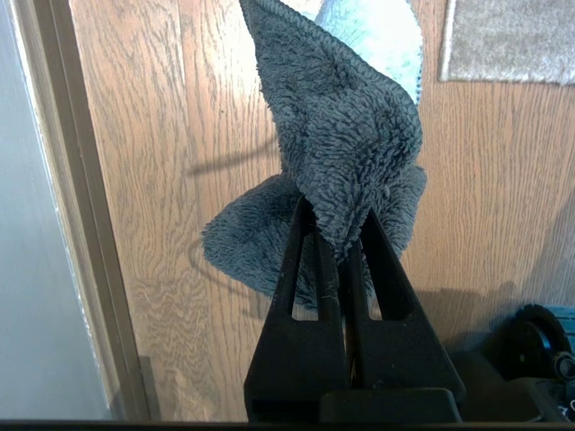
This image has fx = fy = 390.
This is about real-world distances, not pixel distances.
Compute the norm of the vector from pixel (139, 340) to pixel (96, 268).
Answer: 16.8cm
Is pixel (140, 281) nearer the camera than pixel (174, 63), or is it the reverse?
Answer: pixel (174, 63)
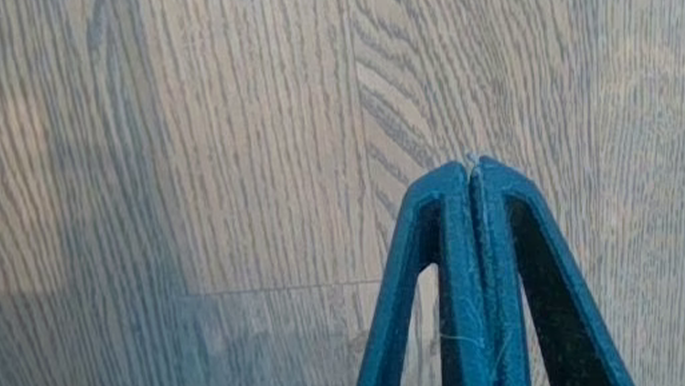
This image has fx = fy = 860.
Compute the norm of the vector from pixel (371, 199) to pixel (425, 90).
Answer: 7.0cm
Is pixel (83, 52) nearer the camera than pixel (208, 377), or is it the reverse?
Answer: pixel (83, 52)
